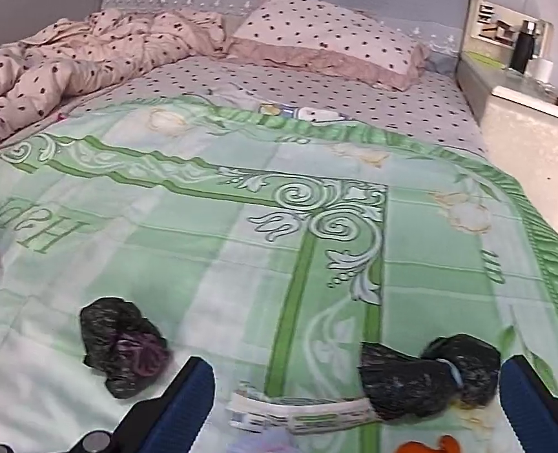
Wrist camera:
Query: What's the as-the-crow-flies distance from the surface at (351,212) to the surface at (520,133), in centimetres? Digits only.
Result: 82.5
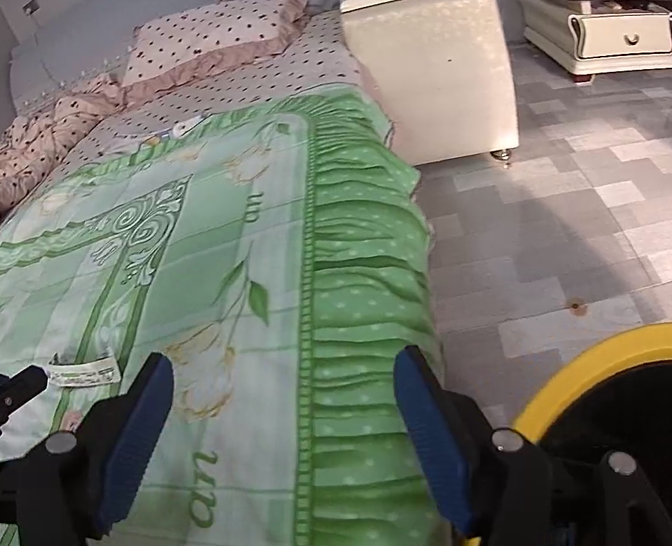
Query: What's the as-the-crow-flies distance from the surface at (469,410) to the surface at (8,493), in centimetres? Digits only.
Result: 10.3
